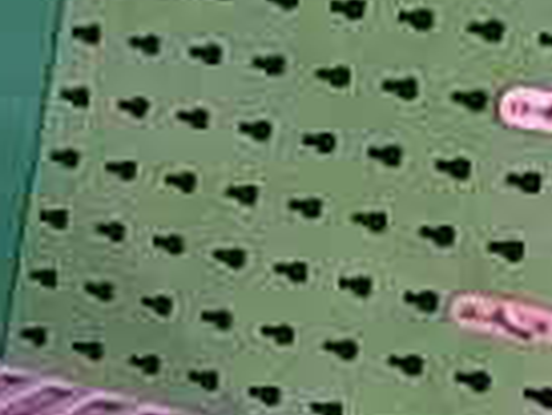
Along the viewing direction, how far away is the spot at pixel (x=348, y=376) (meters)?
It's roughly 0.667 meters from the lens.
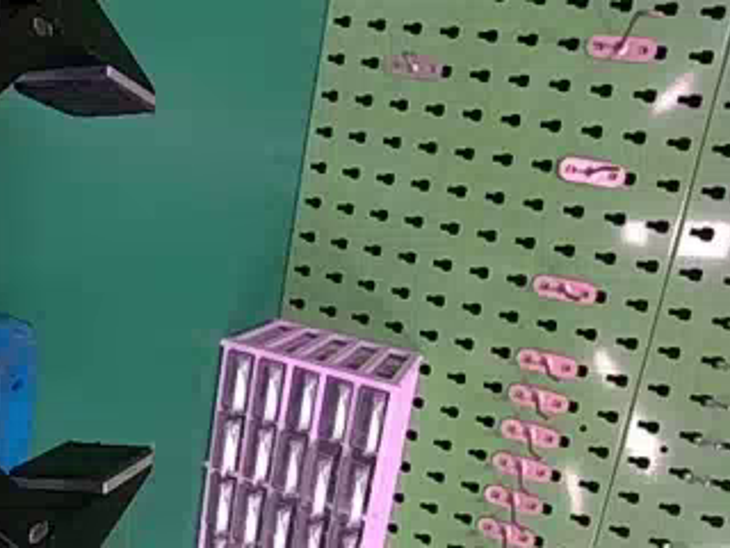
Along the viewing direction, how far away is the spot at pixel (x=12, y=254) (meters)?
It's roughly 0.321 meters from the lens.
